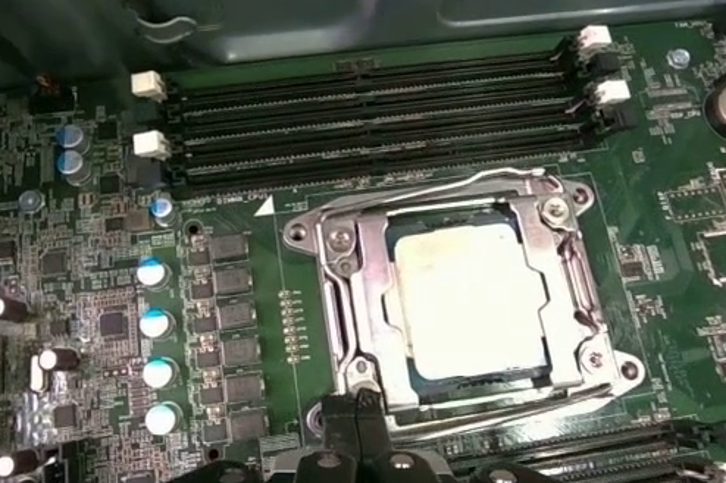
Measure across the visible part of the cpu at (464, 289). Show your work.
True size ≈ 4.4 cm
Endpoints: (453, 226), (480, 375)
Size in the image = √((480 − 453)² + (375 − 226)²) = 151 px
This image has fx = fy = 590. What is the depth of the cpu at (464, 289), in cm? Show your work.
Distance from the camera = focal length × true size / size in the image = 590 × 4.4 / 151 = 17.2 cm
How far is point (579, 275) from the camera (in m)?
0.179
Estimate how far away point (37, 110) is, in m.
0.192
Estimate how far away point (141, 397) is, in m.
0.167
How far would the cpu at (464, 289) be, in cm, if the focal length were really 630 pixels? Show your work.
Distance from the camera = focal length × true size / size in the image = 630 × 4.4 / 151 = 18.4 cm
